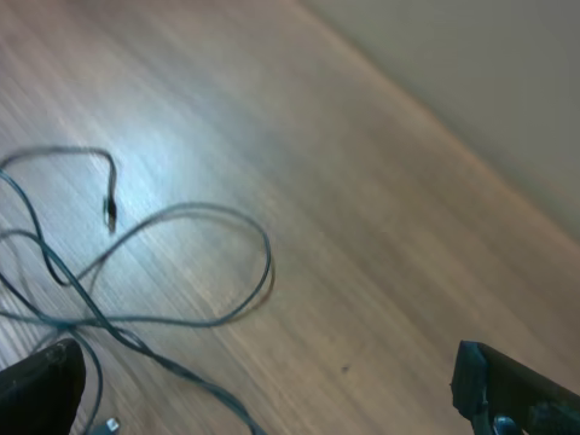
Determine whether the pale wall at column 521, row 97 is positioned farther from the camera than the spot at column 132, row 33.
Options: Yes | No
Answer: No
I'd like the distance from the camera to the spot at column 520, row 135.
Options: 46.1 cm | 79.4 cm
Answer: 46.1 cm
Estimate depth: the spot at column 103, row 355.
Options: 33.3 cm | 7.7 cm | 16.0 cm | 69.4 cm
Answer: 33.3 cm
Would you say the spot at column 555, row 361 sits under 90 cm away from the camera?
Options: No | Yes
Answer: Yes
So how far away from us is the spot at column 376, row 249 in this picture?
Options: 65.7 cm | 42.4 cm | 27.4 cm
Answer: 42.4 cm
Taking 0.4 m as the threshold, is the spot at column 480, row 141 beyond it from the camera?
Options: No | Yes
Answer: Yes
